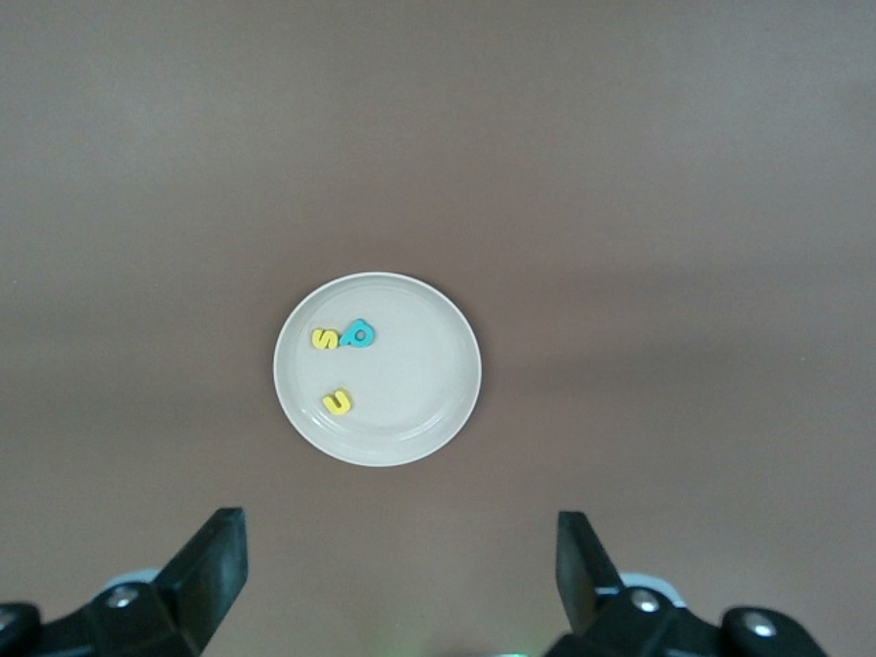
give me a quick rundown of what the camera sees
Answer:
A round, pale plate sits on a plain brownish surface with three small letter-shaped pieces on it, two yellow and one blue. Two dark gripper fingers reach in from the bottom corners. The rest of the surface is mostly empty.
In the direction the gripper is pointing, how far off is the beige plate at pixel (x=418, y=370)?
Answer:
36.5 centimetres.
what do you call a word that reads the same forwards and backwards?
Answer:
It's called a palindrome.
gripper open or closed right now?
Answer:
open
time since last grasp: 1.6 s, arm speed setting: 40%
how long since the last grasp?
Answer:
It's been 1.6 s since the last grasp.
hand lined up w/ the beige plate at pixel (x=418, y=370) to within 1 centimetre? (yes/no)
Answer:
no
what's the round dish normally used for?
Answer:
serving or holding food
